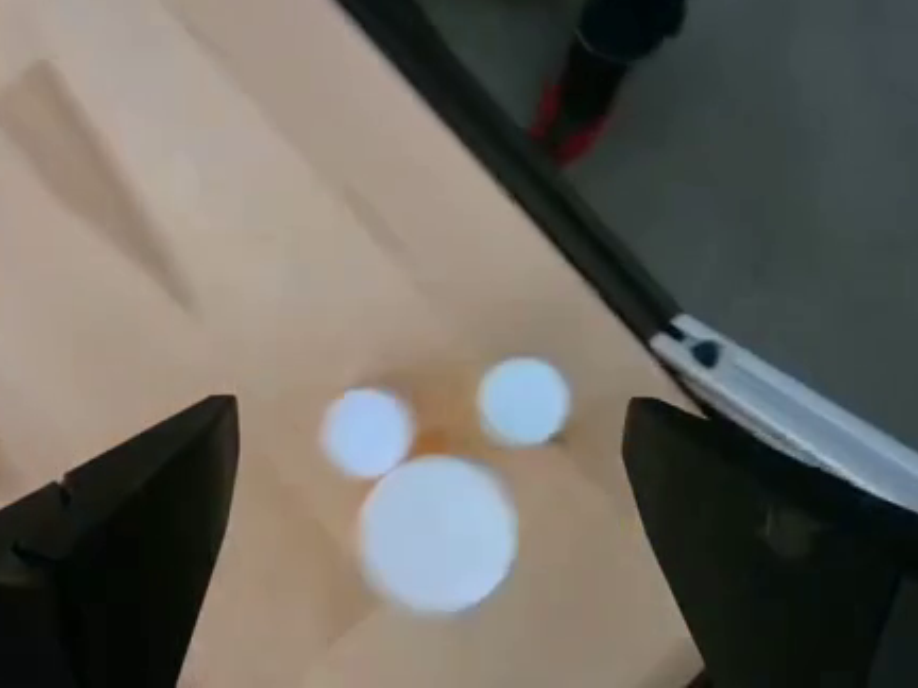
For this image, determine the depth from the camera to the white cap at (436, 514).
20.7 cm.

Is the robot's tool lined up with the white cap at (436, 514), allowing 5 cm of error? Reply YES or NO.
NO.

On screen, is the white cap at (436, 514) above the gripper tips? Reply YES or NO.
NO.

